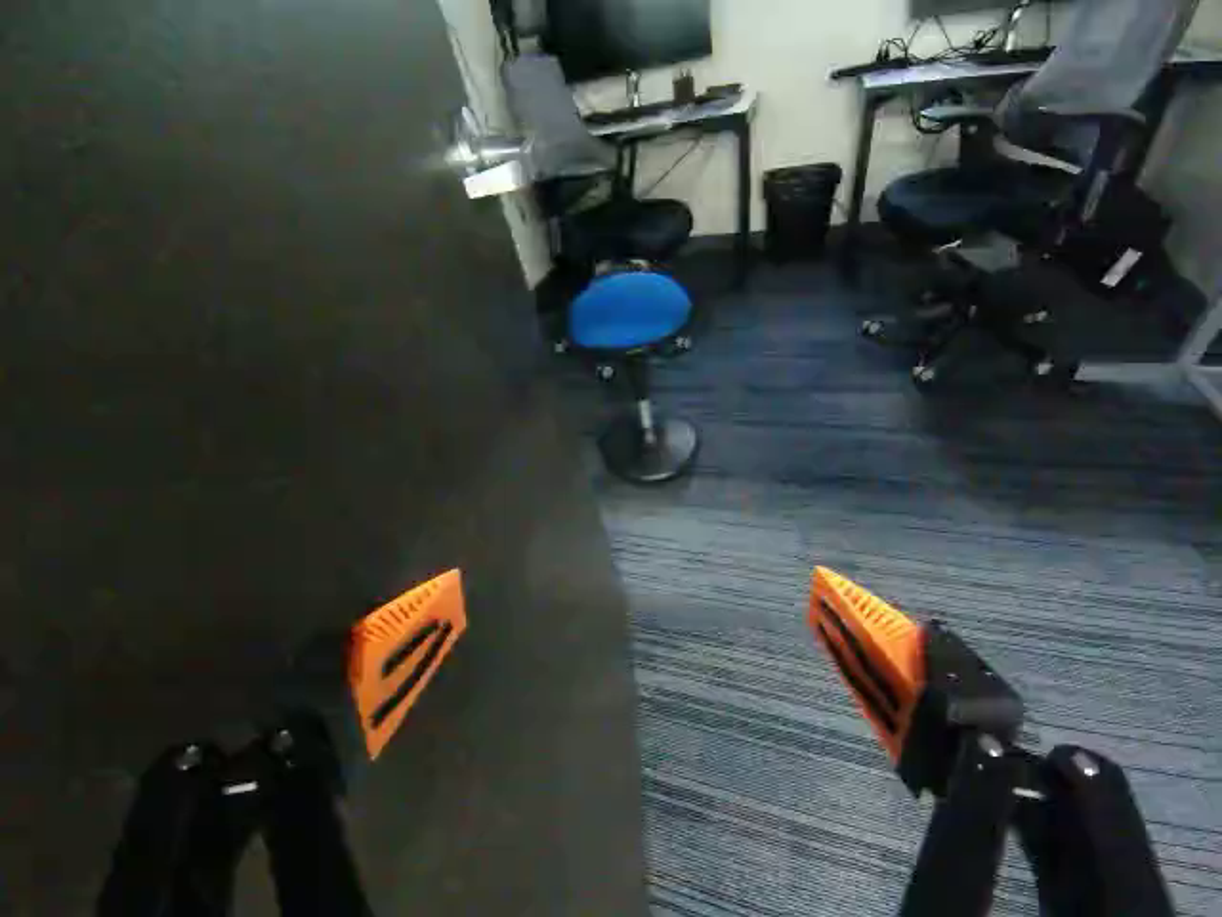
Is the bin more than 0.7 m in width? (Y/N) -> N
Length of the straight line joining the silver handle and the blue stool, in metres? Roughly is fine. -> They're about 0.8 m apart.
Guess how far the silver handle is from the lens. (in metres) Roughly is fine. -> 0.3 m or so.
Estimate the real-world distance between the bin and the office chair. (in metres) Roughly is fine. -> Around 1.1 m, point to point.
